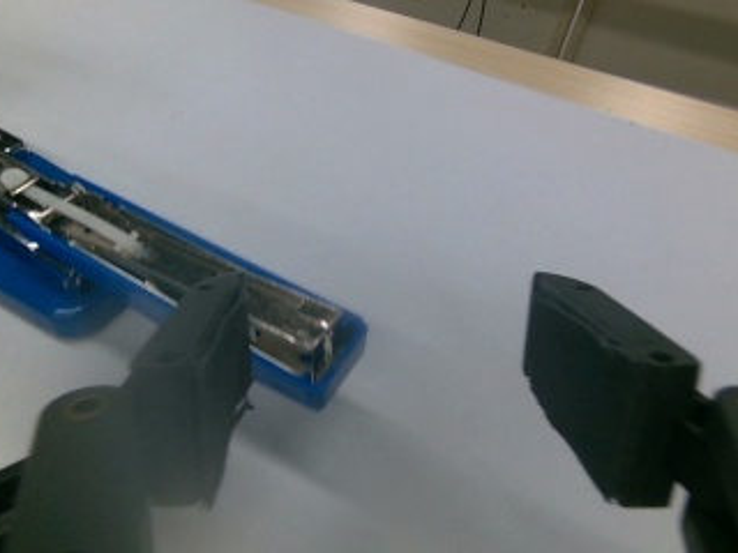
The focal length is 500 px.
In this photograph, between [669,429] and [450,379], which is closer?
[669,429]

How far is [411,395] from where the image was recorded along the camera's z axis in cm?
15.3

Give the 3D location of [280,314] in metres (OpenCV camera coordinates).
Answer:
(-0.022, 0.009, 0.122)

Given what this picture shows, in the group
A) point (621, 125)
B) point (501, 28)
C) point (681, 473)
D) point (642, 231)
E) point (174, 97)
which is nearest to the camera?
point (681, 473)

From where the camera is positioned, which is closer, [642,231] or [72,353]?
[72,353]

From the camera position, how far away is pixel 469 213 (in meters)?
0.212

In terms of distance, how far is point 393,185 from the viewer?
0.220 metres

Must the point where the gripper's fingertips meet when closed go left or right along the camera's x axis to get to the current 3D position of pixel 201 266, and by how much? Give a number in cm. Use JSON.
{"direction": "left", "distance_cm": 4.8}

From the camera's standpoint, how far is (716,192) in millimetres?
238

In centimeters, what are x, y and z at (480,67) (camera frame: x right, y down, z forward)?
(7.6, -14.3, 34.6)

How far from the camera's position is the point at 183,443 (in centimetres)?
6.8

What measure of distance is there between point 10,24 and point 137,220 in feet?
0.817

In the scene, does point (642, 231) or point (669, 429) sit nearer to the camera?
point (669, 429)

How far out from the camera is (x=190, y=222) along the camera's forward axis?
7.60 inches

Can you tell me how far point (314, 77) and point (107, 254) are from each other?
0.181m

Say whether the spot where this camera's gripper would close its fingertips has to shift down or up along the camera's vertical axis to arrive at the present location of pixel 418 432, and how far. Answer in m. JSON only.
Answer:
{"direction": "down", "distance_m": 0.037}

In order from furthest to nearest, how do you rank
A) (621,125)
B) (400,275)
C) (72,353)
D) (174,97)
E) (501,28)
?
(501,28) > (621,125) > (174,97) > (400,275) > (72,353)

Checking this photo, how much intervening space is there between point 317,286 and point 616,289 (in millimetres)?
112

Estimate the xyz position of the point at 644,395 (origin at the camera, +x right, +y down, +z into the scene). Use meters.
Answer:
(0.037, 0.016, 0.069)

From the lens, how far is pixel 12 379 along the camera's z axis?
142mm

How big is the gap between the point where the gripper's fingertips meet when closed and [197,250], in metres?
0.059

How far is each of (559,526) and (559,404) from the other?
6.8 cm

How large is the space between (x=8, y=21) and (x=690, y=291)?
1.282 feet

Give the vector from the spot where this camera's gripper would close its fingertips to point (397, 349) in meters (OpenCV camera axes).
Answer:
(0.006, 0.015, 0.051)

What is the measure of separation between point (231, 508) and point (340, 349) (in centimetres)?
5.1

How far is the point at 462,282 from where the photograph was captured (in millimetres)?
186

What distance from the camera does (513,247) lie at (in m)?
0.201
